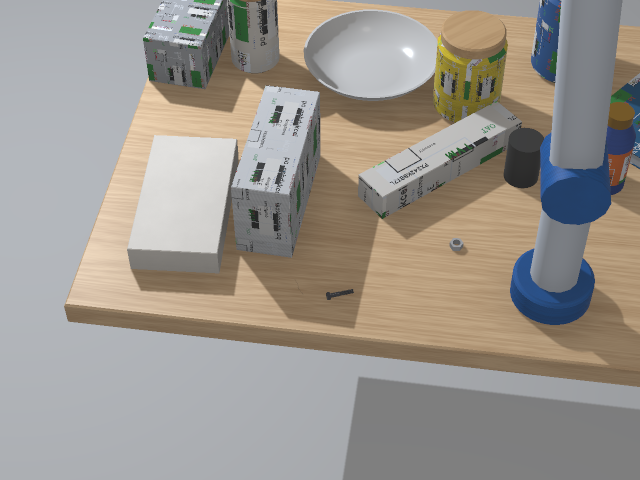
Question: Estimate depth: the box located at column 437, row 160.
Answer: 4.5 ft

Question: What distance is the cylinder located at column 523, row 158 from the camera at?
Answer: 4.4 ft

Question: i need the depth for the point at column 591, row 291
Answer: 4.1 ft

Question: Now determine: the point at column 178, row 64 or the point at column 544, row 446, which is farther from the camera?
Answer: The point at column 544, row 446

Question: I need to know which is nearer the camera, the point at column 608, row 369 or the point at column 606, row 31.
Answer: The point at column 606, row 31

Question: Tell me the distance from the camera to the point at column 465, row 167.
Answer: 4.6 ft

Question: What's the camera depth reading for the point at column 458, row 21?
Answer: 4.6 ft

